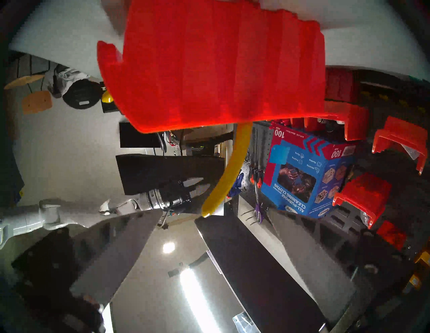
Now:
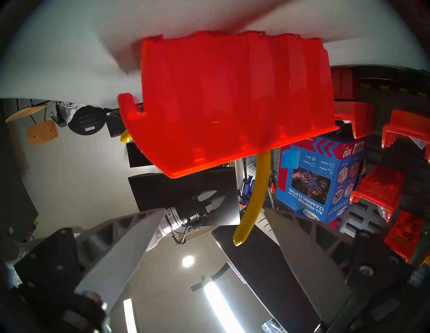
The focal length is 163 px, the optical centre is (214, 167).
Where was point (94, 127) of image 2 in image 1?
[88, 101]
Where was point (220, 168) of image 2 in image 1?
[211, 155]
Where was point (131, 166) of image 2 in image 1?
[122, 146]
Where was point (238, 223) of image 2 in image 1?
[221, 213]
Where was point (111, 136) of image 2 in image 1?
[104, 111]
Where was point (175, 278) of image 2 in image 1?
[154, 262]
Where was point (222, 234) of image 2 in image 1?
[204, 223]
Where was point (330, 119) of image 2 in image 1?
[319, 103]
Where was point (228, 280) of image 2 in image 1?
[205, 270]
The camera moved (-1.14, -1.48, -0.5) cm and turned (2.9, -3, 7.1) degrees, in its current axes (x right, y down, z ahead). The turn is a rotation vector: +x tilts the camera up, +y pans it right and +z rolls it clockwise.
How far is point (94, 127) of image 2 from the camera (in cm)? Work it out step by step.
In image 1: (88, 101)
Lens distortion: too large to triangulate
Depth by eye ~ 180.5 cm
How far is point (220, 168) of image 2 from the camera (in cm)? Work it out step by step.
In image 1: (211, 155)
Lens distortion: small
Without the rotation = (211, 155) rotated by (-2.9, 3, -7.1) degrees = (219, 163)
Shift in y = 163 - 168 = -5 px, too small to triangulate
Depth by eye ~ 84.1 cm
